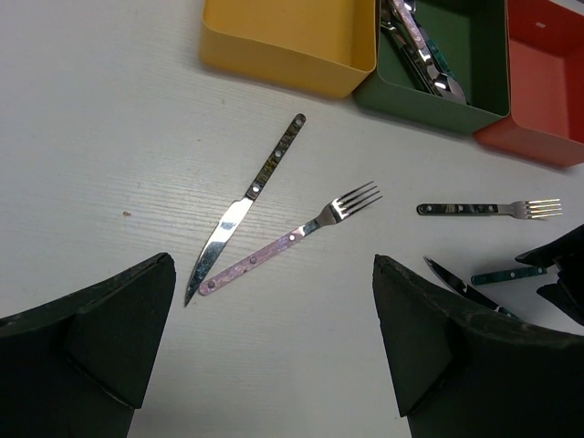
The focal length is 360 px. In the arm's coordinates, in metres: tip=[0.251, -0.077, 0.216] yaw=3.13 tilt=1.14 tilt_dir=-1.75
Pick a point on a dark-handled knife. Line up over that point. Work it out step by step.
Dark-handled knife: at (240, 207)
Where the gripper would land: (209, 286)
Gap right in the picture ~ 0.027 m
Gap up in the picture ~ 0.079 m
Picture right, in the arm's axes = (cos(yaw), sin(yaw)) = (cos(3.13), sin(3.13)) = (-1.000, 0.012)
Picture up, in the arm's axes = (-sin(yaw), cos(yaw)) = (-0.012, -1.000)
Move = gap right * picture right + gap up * picture up = 0.027 * (-1.000, 0.012) + 0.079 * (-0.012, -1.000) = (-0.028, -0.079) m
New position = tip + move = (0.251, -0.077) + (-0.028, -0.079) = (0.223, -0.156) m
Distance to move = sqrt((-0.028)**2 + (-0.079)**2) = 0.084 m
Lined up before the move (within 0.02 m)? 0.084 >= 0.02, so no
